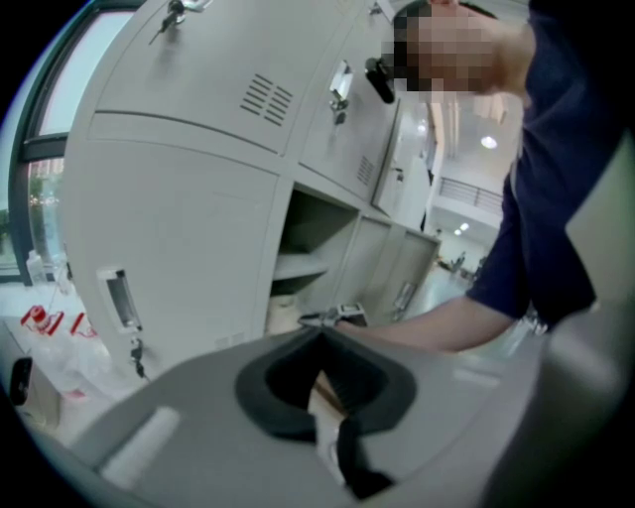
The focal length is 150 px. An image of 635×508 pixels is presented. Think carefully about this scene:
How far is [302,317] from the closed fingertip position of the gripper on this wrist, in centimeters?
34.2

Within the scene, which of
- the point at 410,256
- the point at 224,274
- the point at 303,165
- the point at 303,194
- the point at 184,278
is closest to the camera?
the point at 184,278

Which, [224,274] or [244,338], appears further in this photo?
[244,338]

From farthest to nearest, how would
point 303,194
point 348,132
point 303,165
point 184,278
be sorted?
point 303,194 → point 348,132 → point 303,165 → point 184,278

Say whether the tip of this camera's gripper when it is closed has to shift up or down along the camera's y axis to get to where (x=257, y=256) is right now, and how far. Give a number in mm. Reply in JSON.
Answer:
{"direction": "up", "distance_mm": 49}

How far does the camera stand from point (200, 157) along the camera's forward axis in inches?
5.12

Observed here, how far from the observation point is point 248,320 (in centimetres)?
28.0

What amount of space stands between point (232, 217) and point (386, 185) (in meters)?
0.448

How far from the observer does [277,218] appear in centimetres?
24.2

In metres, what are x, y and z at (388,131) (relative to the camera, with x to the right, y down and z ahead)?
(0.217, -0.380, 0.363)

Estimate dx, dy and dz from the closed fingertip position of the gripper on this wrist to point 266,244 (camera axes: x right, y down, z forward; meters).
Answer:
(-0.096, -0.069, 0.136)

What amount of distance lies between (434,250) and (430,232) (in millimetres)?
6240

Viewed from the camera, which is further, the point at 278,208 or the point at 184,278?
the point at 278,208

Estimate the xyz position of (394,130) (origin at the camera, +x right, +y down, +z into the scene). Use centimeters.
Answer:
(24.6, -40.0, 37.2)

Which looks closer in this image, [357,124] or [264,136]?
[264,136]

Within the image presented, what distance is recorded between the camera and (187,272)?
6.56 inches

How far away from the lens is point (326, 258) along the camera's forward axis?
523mm

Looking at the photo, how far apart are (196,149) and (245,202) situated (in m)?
0.094

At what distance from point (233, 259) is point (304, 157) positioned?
0.668ft

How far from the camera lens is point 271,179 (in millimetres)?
206

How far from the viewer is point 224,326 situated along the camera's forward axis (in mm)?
241

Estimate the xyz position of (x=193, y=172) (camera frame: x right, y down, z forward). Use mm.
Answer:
(-145, -95, 132)

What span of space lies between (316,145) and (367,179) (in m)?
0.206

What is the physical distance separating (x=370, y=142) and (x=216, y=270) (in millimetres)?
450

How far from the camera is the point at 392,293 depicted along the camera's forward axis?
17.29 inches

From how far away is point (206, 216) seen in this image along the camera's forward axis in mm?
164

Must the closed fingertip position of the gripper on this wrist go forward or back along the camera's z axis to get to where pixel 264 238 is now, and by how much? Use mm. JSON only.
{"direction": "forward", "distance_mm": 130}
